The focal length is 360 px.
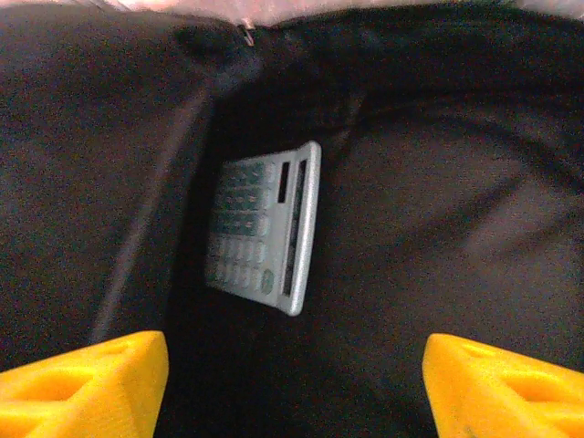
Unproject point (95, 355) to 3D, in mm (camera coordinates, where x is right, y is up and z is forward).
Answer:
(-43, -30, 76)

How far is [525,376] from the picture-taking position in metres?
0.07

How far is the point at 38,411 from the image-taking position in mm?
58

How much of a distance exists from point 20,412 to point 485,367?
0.09 m

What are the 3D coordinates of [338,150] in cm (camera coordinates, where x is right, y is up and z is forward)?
(3.0, 4.6, 24.8)

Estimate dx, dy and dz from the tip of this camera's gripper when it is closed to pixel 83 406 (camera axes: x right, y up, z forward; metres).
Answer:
(-0.036, 0.003, -0.035)

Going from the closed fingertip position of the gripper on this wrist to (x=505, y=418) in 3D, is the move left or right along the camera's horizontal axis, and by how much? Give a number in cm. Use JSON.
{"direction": "right", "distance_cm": 3.4}

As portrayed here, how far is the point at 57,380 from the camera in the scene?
2.79 inches

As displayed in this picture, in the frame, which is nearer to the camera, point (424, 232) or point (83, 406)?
point (83, 406)

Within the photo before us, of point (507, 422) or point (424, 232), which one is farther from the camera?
point (424, 232)

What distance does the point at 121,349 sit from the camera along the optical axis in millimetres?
80

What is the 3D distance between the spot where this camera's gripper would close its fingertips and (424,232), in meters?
0.14

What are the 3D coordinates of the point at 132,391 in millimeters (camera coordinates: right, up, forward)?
(-34, -36, 73)

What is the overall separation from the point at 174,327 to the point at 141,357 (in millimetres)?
217

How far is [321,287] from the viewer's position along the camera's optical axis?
240 millimetres

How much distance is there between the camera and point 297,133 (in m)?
0.27

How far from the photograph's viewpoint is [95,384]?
2.59 inches

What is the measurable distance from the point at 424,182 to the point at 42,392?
0.661 feet

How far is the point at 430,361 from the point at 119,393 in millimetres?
71

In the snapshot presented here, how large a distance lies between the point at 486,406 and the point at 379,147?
0.19 meters

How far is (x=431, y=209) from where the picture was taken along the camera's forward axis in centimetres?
21.0

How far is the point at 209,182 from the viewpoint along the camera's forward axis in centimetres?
29.4

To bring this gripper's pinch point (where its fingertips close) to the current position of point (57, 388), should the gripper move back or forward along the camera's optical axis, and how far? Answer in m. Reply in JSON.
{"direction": "back", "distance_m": 0.022}
